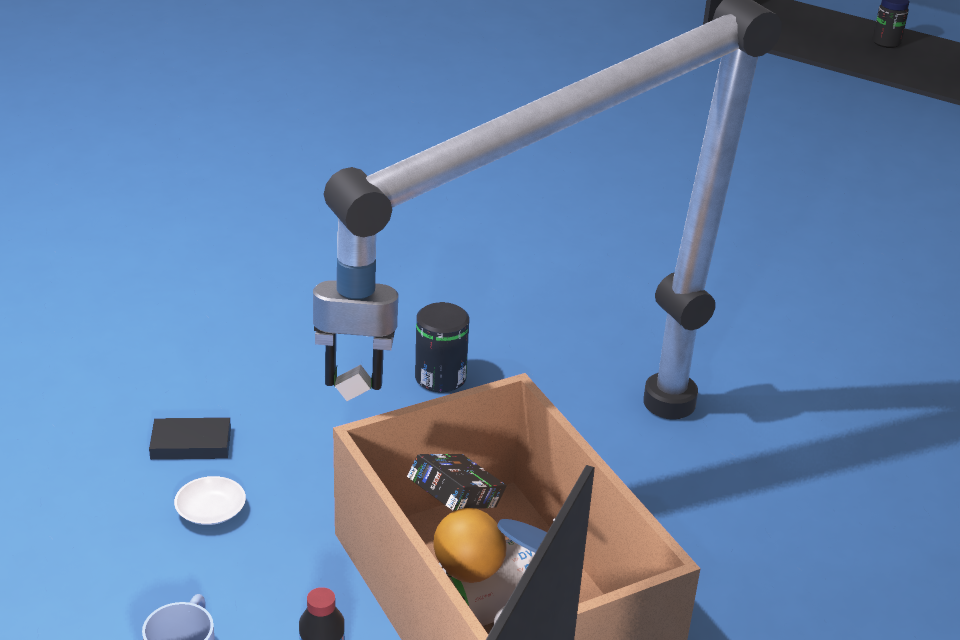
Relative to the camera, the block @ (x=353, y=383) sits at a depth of 1.70 meters.
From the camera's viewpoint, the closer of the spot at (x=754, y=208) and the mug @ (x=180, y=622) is the mug @ (x=180, y=622).
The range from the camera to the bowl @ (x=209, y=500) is 1.81 meters.
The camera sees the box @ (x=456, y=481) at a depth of 1.58 meters.
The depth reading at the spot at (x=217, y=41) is 2.97 meters.
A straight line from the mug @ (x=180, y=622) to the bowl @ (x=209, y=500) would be 0.26 meters long.
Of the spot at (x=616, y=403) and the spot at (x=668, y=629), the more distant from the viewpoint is the spot at (x=616, y=403).
